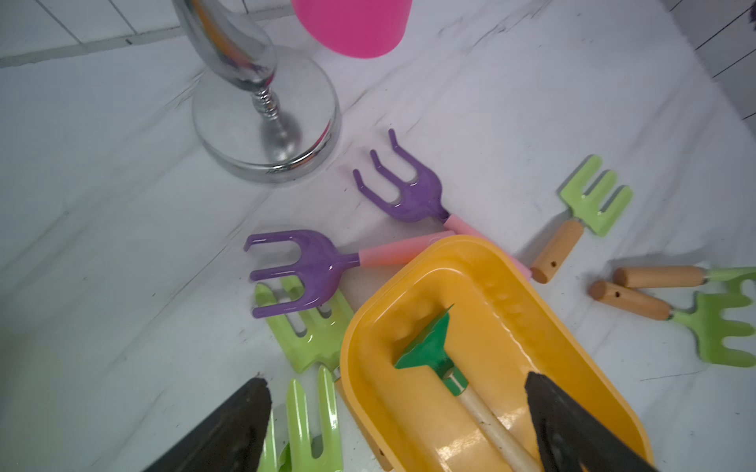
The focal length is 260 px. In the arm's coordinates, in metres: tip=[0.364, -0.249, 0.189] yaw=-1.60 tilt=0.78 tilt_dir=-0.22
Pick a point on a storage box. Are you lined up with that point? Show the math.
Storage box: pixel (512, 311)
Spot straight below the gripper: (359, 347)
Error right in the picture: about 0.141 m
Error up in the picture: about 0.030 m
Picture right, in the arm's axes = (cos(yaw), sin(yaw)) = (cos(-1.60), sin(-1.60)) = (-0.029, -1.000)
Picture up, in the arm's axes = (-sin(yaw), cos(yaw)) = (1.000, -0.029)
Move = error right * picture right + error up * picture up = 0.141 * (-0.029, -1.000) + 0.030 * (1.000, -0.029) = (0.026, -0.142) m
Goal = tip + move = (0.364, -0.249) + (0.026, -0.142) = (0.390, -0.391) m
Length of the move = sqrt(0.026^2 + (-0.142)^2) = 0.144 m
Lined up (within 0.02 m)? 0.144 >= 0.02, so no
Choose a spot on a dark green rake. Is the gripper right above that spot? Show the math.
Dark green rake: pixel (425, 351)
Spot straight below the gripper: (359, 347)
Error right in the picture: about 0.061 m
Error up in the picture: about -0.004 m
Picture right, in the arm's axes = (cos(yaw), sin(yaw)) = (cos(-1.60), sin(-1.60)) = (-0.029, -1.000)
Picture up, in the arm's axes = (-sin(yaw), cos(yaw)) = (1.000, -0.029)
Move = error right * picture right + error up * picture up = 0.061 * (-0.029, -1.000) + (-0.004) * (1.000, -0.029) = (-0.006, -0.061) m
Goal = tip + move = (0.364, -0.249) + (-0.006, -0.061) = (0.358, -0.310) m
Length of the move = sqrt((-0.006)^2 + (-0.061)^2) = 0.061 m
Lined up (within 0.02 m)? 0.061 >= 0.02, so no
